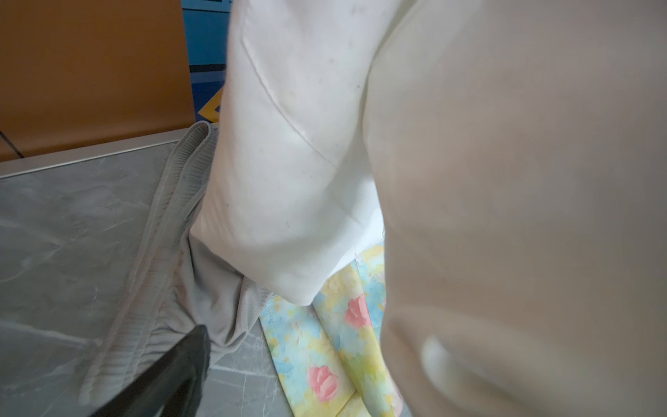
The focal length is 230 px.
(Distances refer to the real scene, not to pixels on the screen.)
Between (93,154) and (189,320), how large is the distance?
250 mm

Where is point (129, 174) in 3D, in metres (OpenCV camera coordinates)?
(-0.251, -0.036, 0.297)

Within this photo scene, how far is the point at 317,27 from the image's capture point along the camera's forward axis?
8.0cm

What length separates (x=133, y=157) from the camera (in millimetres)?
311

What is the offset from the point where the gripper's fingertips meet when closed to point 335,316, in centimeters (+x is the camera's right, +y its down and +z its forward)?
(1.1, 6.0, 15.5)

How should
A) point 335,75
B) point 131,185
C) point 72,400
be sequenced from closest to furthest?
point 335,75 → point 72,400 → point 131,185

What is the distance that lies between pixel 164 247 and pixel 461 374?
0.936 feet

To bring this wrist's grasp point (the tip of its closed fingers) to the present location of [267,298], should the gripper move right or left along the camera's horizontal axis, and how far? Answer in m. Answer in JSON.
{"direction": "left", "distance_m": 0.063}

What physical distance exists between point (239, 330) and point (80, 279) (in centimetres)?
16.5

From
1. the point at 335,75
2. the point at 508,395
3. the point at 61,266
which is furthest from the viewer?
the point at 61,266

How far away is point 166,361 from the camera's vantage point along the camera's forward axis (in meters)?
0.07

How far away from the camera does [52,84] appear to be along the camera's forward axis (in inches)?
10.05

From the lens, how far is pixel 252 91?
3.72 inches

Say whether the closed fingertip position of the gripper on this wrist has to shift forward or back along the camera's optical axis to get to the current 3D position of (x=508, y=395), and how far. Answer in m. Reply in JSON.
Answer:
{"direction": "back", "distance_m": 0.032}

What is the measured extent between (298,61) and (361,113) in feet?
0.10

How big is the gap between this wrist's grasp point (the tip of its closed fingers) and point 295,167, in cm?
7.2

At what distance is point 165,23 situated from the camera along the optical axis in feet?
0.91

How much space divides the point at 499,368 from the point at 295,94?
0.10 m

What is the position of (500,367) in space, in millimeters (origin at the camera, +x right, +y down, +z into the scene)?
(47, 40, 62)

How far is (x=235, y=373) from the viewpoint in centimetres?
23.1

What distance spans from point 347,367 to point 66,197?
35.4 centimetres

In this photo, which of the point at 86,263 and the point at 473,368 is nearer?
the point at 473,368

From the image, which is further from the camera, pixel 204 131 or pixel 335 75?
pixel 204 131

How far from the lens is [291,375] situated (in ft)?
0.79

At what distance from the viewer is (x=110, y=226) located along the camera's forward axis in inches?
10.26

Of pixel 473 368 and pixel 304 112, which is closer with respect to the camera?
pixel 473 368

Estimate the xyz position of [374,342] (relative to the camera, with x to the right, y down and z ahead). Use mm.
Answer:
(47, 125, 227)
